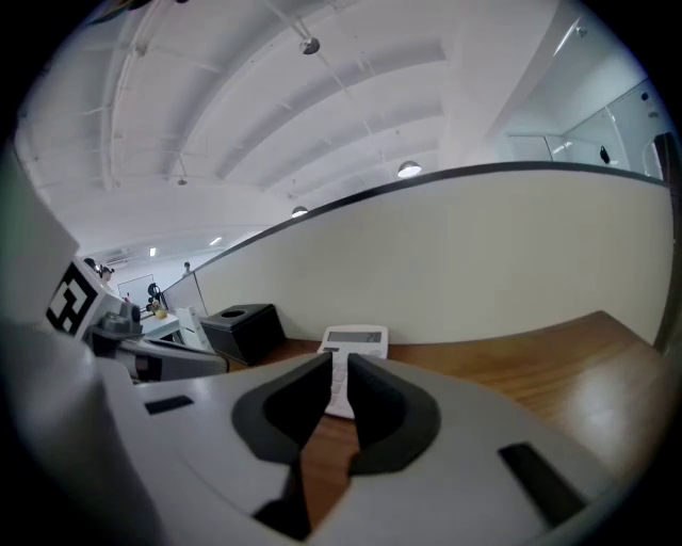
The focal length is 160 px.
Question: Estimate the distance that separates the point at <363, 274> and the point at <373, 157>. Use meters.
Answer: Around 4.605 m.

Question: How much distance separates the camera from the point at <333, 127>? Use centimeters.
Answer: Around 276.0 cm.

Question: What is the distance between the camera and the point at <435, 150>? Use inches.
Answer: Around 128.8 in.

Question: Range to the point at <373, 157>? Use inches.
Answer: Around 143.2 in.

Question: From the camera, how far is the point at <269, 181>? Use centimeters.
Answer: Around 403.6 cm.

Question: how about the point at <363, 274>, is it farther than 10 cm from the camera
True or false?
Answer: True.

